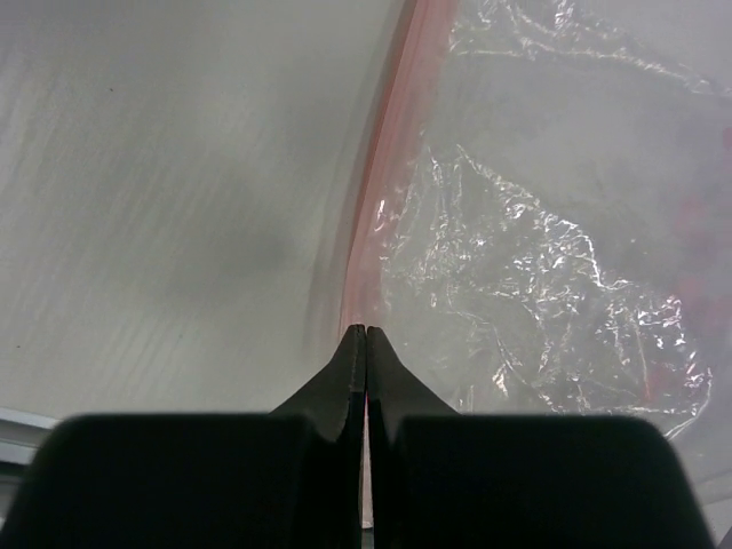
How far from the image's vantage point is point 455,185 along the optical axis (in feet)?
0.649

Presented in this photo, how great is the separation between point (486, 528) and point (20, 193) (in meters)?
0.166

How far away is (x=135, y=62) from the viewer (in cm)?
13.9

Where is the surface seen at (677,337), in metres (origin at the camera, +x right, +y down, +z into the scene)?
(0.196, 0.037, 0.283)

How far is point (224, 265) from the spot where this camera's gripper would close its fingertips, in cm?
6.3

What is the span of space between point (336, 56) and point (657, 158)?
7.32 inches

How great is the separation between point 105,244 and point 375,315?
4.30 inches

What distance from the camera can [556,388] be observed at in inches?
9.78

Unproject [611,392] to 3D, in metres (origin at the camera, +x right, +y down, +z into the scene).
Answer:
(0.144, 0.068, 0.266)

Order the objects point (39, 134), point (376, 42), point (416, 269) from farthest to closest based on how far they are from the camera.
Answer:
1. point (416, 269)
2. point (376, 42)
3. point (39, 134)

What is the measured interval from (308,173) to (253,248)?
0.118ft

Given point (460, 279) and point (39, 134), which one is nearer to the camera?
point (39, 134)

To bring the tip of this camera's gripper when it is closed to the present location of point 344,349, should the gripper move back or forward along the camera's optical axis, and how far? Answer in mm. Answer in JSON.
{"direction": "back", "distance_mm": 28}

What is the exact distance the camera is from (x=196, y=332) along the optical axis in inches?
6.88

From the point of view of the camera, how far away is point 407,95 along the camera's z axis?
17.7 centimetres

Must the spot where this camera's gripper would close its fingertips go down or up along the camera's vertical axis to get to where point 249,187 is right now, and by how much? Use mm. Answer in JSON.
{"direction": "up", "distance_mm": 53}

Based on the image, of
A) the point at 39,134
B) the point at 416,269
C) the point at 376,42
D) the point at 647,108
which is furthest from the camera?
the point at 647,108

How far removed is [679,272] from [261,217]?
24.9 cm

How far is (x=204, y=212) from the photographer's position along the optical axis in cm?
16.2

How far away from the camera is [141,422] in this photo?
3.4 cm

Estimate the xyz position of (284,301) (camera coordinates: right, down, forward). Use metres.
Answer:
(-0.036, 0.009, 0.185)

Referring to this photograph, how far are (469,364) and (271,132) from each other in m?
0.144

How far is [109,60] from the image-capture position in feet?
0.448

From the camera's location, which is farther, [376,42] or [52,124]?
[376,42]

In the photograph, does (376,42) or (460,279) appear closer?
(376,42)

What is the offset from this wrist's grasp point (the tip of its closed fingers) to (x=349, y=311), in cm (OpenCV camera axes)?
(-0.8, -0.5, 4.8)

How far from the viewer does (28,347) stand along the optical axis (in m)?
0.153
